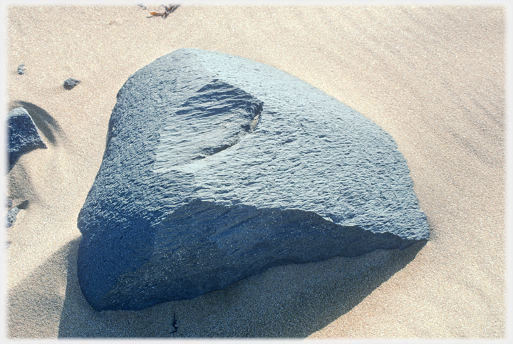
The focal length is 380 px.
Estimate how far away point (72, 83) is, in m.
3.006
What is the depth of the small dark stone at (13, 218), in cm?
234.4
